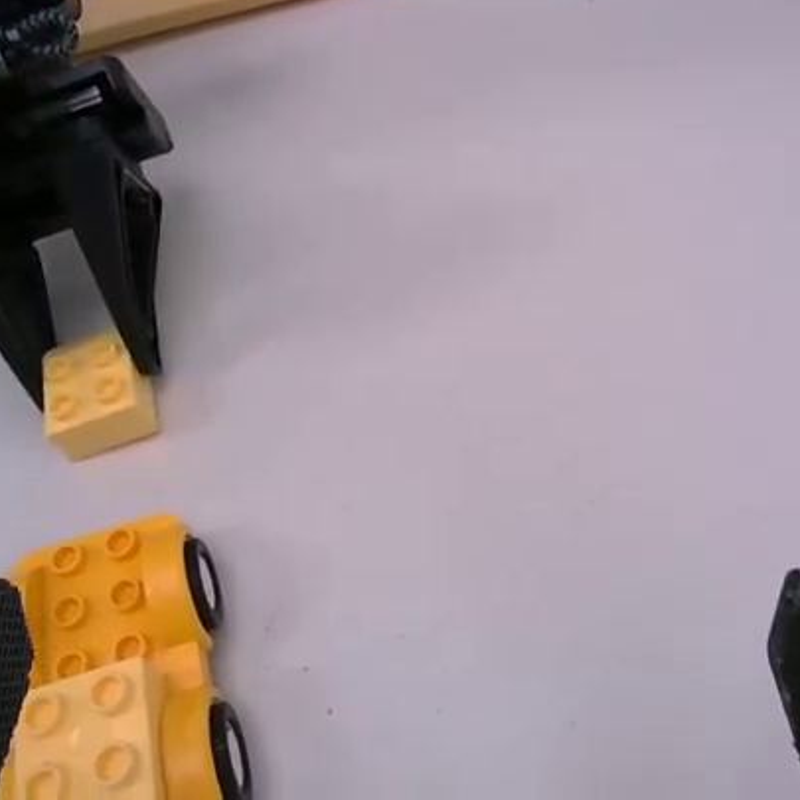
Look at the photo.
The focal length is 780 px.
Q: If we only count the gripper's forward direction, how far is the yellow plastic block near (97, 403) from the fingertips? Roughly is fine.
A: About 16 cm.
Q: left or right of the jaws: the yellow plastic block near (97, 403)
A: Left.
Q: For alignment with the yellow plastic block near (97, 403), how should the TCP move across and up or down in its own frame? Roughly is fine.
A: Left 10 cm and down 6 cm.
